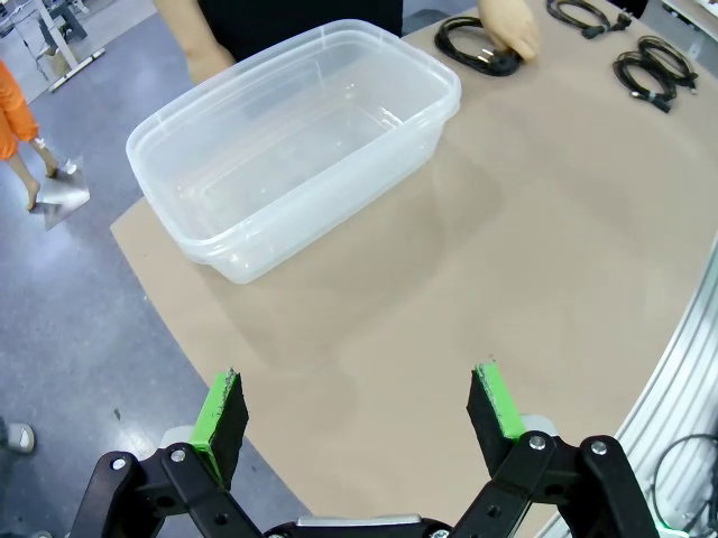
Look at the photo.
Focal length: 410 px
- Answer this for the image: point (94, 163) closer to the camera than point (444, 407)?
= No.
- What's the depth to point (420, 402)? (in m) Number only.
= 0.367
- Between point (246, 212) and point (405, 504), which is further from where the shot was taken?
= point (246, 212)
- Along the viewing direction, how far away is point (268, 398)? (in m) Number only.
= 0.372
- Checking: how far is point (31, 130) from my camera right now? (in m) Number only.
= 1.387
- how far between point (444, 407) and point (94, 163)
(in m) Number only.
= 2.126
